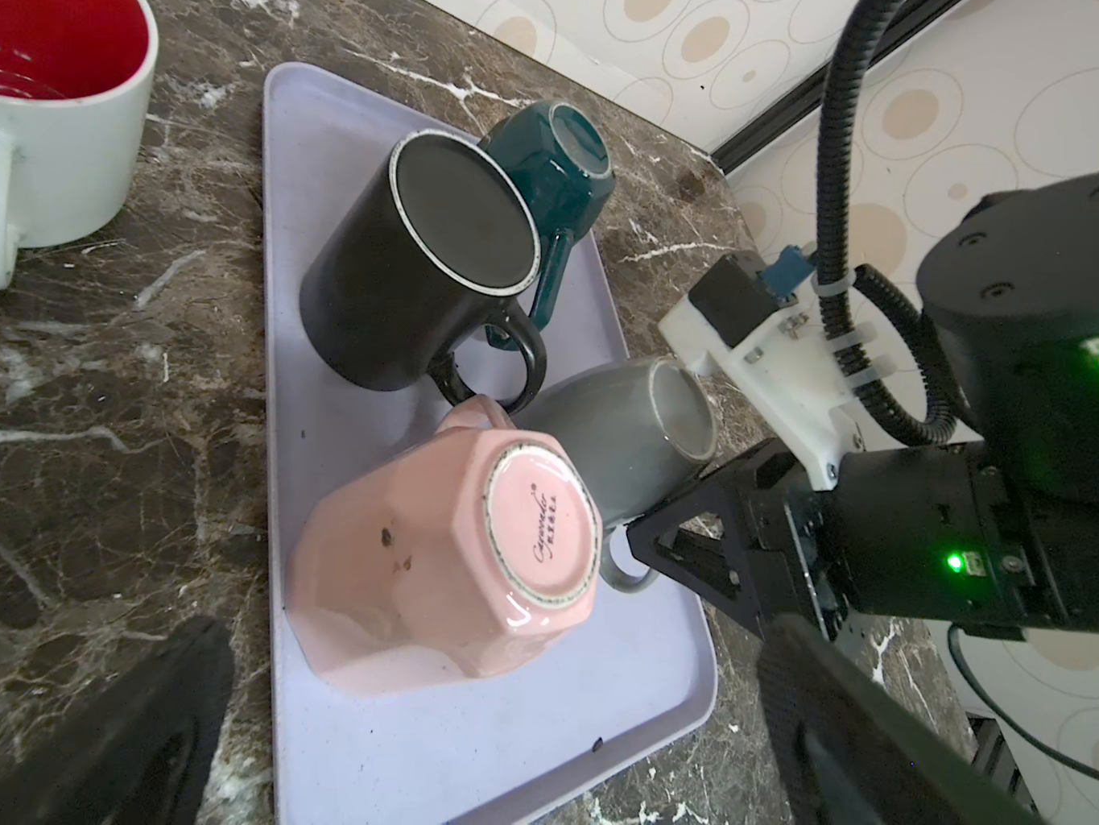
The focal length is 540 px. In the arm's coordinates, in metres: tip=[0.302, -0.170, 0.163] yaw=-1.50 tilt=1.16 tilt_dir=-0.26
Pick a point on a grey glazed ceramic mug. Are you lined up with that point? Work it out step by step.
Grey glazed ceramic mug: at (621, 435)
Going straight down, the gripper lands at: (233, 695)
Gap right in the picture ~ 0.123 m
Gap up in the picture ~ 0.096 m
Picture right, in the arm's axes = (cos(yaw), sin(yaw)) = (cos(-1.50), sin(-1.50)) = (0.071, -0.997)
Picture up, in the arm's axes = (-sin(yaw), cos(yaw)) = (0.997, 0.071)
Move = gap right * picture right + gap up * picture up = 0.123 * (0.071, -0.997) + 0.096 * (0.997, 0.071) = (0.104, -0.116) m
New position = tip + move = (0.302, -0.170) + (0.104, -0.116) = (0.406, -0.286) m
Length of the move = sqrt(0.104**2 + (-0.116)**2) = 0.156 m
Lined up (within 0.02 m)? 0.156 >= 0.02, so no
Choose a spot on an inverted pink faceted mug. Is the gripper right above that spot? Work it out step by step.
Inverted pink faceted mug: at (446, 561)
Going straight down, the gripper lands at: (233, 695)
Gap right in the picture ~ 0.022 m
Gap up in the picture ~ 0.027 m
Picture right, in the arm's axes = (cos(yaw), sin(yaw)) = (cos(-1.50), sin(-1.50)) = (0.071, -0.997)
Picture up, in the arm's axes = (-sin(yaw), cos(yaw)) = (0.997, 0.071)
Move = gap right * picture right + gap up * picture up = 0.022 * (0.071, -0.997) + 0.027 * (0.997, 0.071) = (0.028, -0.020) m
New position = tip + move = (0.302, -0.170) + (0.028, -0.020) = (0.330, -0.190) m
Length of the move = sqrt(0.028**2 + (-0.020)**2) = 0.034 m
Lined up (within 0.02 m)? 0.034 >= 0.02, so no
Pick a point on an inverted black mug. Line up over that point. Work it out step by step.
Inverted black mug: at (396, 278)
Going straight down, the gripper lands at: (233, 695)
Gap right in the picture ~ 0.007 m
Gap up in the picture ~ 0.131 m
Picture right, in the arm's axes = (cos(yaw), sin(yaw)) = (cos(-1.50), sin(-1.50)) = (0.071, -0.997)
Picture up, in the arm's axes = (-sin(yaw), cos(yaw)) = (0.997, 0.071)
Move = gap right * picture right + gap up * picture up = 0.007 * (0.071, -0.997) + 0.131 * (0.997, 0.071) = (0.131, 0.002) m
New position = tip + move = (0.302, -0.170) + (0.131, 0.002) = (0.433, -0.168) m
Length of the move = sqrt(0.131**2 + 0.002**2) = 0.131 m
Lined up before moving (within 0.02 m)? 0.131 >= 0.02, so no
